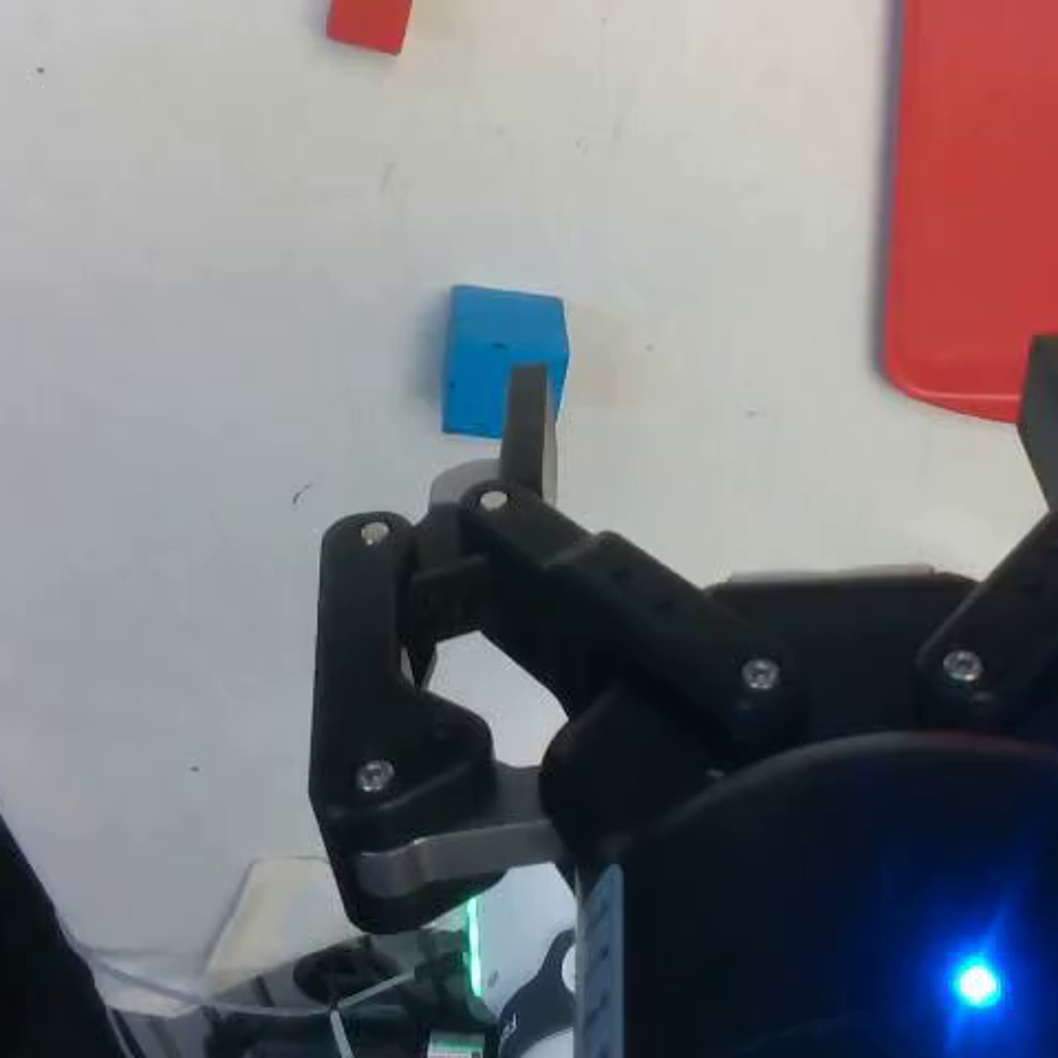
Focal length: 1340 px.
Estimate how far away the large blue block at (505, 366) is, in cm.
59.7
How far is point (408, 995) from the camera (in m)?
0.899
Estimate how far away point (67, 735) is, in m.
0.759
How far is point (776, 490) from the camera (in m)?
0.683
